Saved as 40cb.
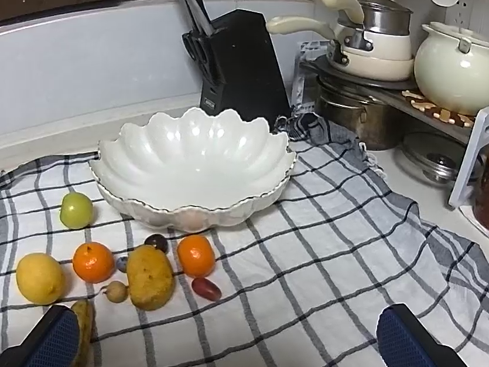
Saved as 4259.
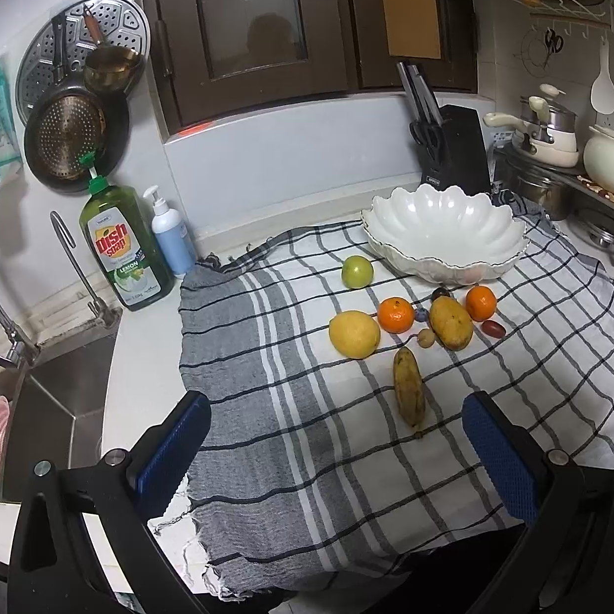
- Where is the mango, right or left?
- right
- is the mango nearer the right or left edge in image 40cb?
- left
